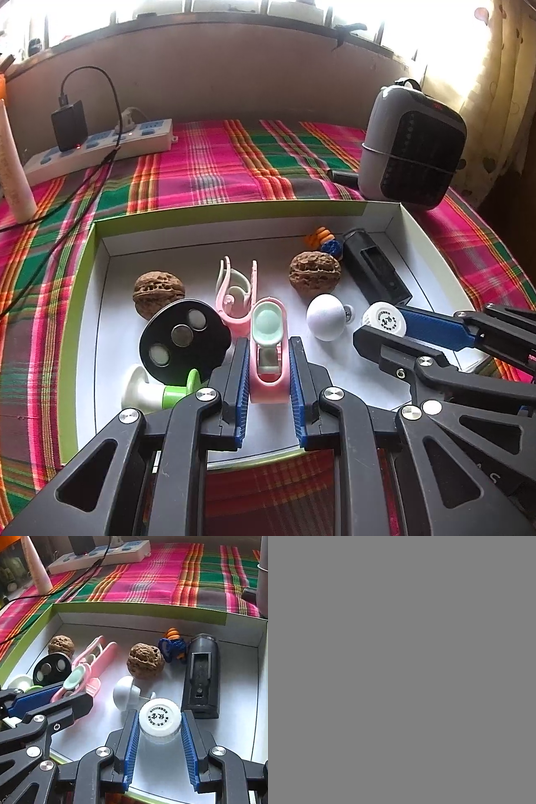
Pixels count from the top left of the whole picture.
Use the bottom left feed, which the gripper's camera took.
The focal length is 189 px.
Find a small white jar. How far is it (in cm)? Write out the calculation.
Pixel: (160, 721)
Endpoints: (139, 720), (181, 720)
Size in pixels = 181 - 139 = 42 px
Physical size ≈ 2.5 cm
Distance from the camera = focal length · physical size / size in pixels = 189 · 2.5 / 42 = 11.2 cm
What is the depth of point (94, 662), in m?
0.155
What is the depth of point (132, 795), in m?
0.078
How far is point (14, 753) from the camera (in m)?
0.062
